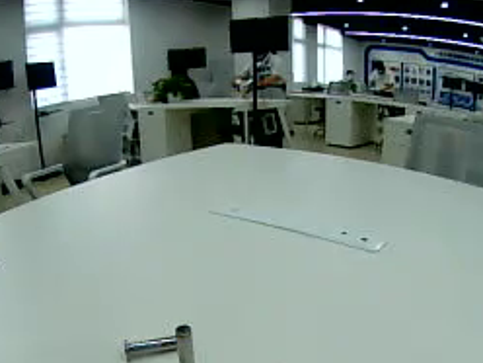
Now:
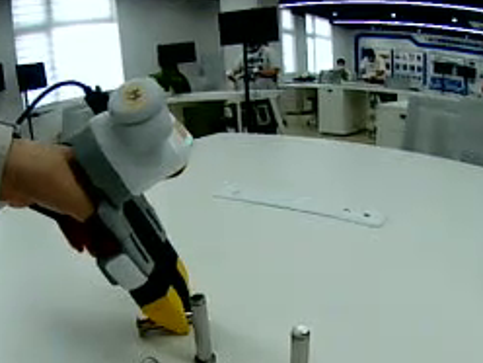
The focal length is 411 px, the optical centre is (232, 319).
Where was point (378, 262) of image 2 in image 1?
[372, 291]
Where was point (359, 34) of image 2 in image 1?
[369, 46]
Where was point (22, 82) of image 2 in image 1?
[31, 81]
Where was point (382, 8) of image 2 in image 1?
[394, 21]
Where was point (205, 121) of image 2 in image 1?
[212, 128]
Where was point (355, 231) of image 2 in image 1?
[351, 256]
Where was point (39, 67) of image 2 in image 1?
[49, 66]
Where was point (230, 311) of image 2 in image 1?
[216, 339]
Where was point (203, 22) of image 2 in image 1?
[214, 28]
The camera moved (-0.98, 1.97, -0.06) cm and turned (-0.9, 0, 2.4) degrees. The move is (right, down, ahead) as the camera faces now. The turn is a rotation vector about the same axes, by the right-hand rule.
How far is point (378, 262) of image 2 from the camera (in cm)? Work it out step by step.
In image 1: (372, 291)
Lens distortion: too large to triangulate
Depth: about 45.4 cm
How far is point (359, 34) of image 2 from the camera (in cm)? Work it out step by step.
In image 1: (369, 46)
Lens distortion: too large to triangulate
Depth: about 609.2 cm
